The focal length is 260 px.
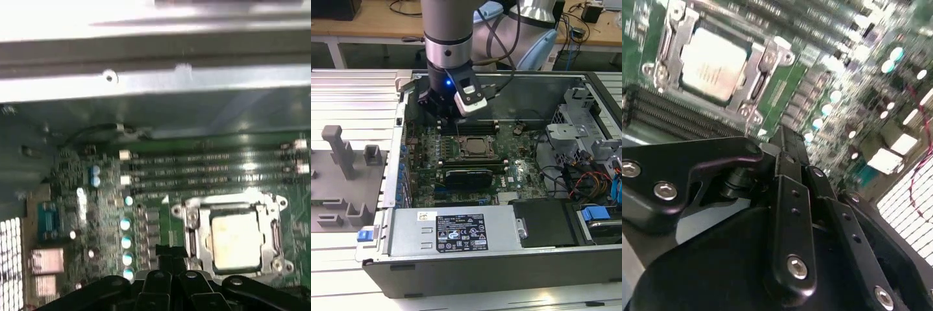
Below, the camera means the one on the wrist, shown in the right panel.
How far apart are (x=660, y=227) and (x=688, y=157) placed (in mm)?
26

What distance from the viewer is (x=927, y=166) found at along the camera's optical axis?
0.613ft

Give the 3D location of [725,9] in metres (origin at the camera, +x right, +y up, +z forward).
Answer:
(-0.035, 0.100, 0.173)

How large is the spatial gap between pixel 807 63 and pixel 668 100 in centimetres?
11.9

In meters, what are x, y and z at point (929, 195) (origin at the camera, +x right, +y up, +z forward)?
(0.110, -0.029, 0.187)

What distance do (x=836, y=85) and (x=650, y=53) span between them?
14.7 cm

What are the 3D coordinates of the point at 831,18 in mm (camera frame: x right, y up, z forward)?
(36, 93, 174)

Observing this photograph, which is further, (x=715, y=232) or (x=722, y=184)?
(x=722, y=184)

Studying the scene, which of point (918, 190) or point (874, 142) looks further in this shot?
point (874, 142)

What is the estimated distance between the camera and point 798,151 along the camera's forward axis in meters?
0.135

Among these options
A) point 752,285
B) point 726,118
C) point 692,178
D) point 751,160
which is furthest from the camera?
point 726,118

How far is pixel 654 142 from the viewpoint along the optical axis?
0.235 meters

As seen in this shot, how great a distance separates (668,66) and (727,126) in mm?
66

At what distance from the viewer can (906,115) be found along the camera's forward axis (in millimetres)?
201

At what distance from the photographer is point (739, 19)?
0.176 m

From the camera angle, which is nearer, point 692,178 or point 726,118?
point 692,178

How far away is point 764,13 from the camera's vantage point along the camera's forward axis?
174mm

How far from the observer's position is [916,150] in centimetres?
19.8

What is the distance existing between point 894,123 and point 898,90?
2.5 cm

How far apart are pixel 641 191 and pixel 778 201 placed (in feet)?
0.133

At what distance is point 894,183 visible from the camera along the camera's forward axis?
209 millimetres

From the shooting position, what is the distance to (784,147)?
0.429ft

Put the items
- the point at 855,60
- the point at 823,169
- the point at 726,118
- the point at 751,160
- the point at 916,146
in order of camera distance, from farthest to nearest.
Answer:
the point at 823,169 → the point at 726,118 → the point at 916,146 → the point at 855,60 → the point at 751,160
